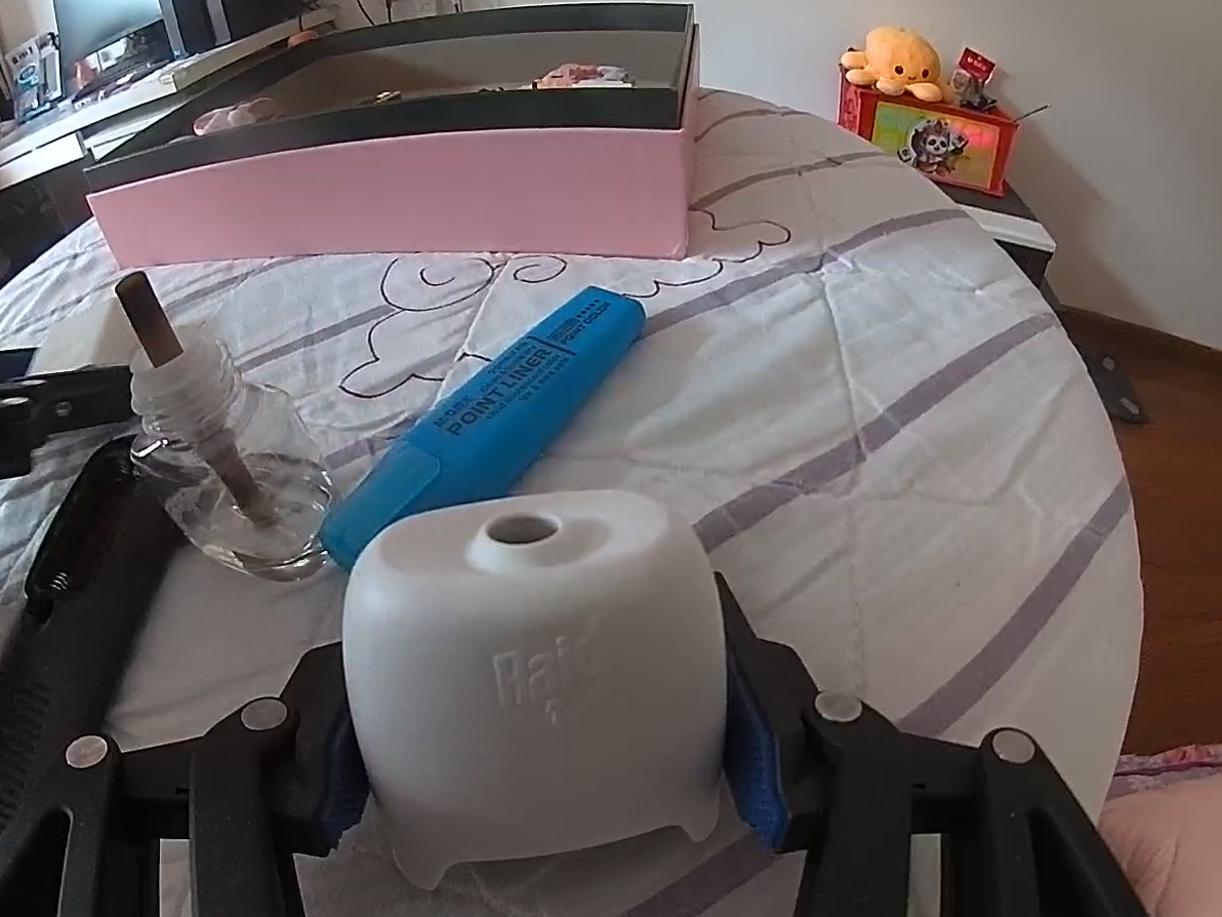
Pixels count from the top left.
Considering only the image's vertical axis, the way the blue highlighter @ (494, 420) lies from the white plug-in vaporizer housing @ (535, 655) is up.
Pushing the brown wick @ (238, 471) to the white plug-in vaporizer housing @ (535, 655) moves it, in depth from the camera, closer
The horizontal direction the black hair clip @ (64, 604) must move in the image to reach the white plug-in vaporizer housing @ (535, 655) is right.
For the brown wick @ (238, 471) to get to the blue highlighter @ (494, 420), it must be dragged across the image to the right.
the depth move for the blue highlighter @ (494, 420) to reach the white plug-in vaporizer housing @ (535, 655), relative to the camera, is closer
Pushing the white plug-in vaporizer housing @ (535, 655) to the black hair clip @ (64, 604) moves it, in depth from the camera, farther
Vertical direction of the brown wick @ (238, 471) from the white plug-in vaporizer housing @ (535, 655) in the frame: up
